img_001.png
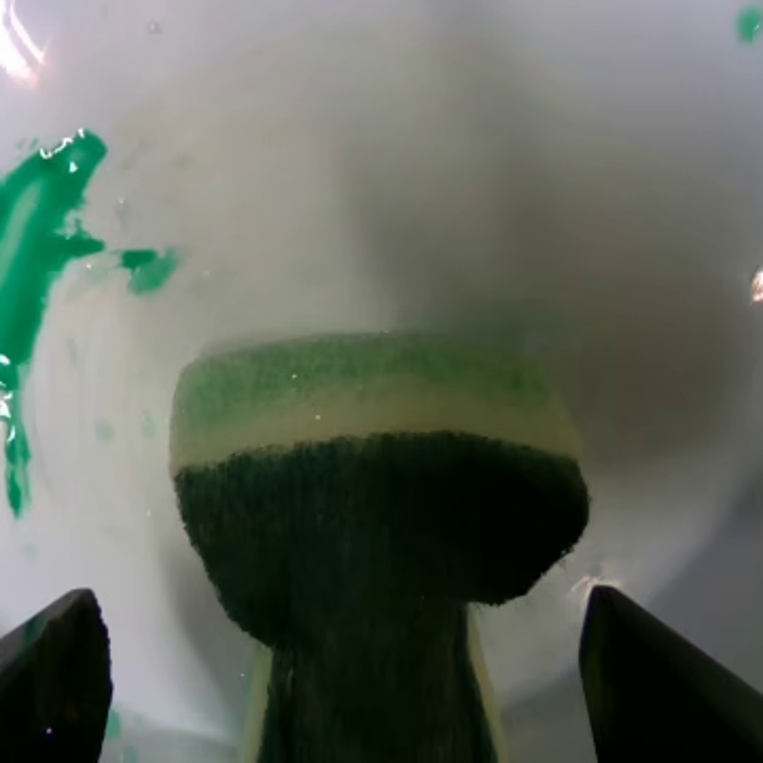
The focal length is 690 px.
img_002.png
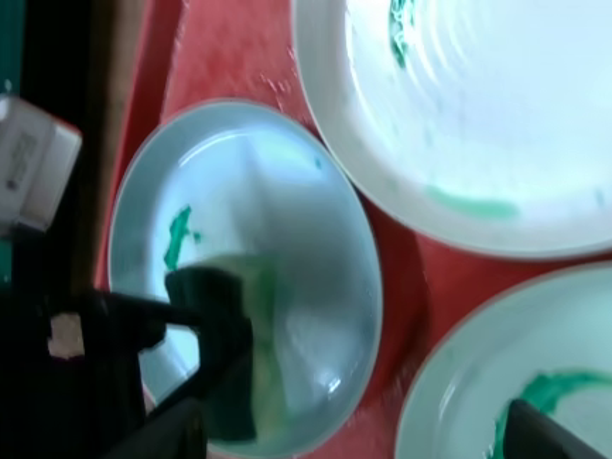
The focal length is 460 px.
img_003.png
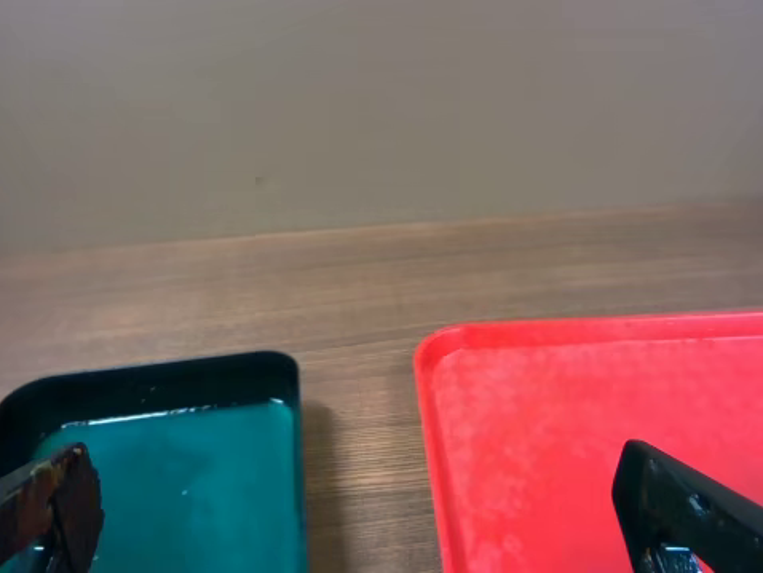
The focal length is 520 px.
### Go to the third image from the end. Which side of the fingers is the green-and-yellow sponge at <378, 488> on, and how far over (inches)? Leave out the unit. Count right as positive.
+0.2

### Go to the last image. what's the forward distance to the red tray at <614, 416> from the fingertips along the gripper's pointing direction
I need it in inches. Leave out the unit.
7.4

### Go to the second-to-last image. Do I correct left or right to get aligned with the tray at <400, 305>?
right

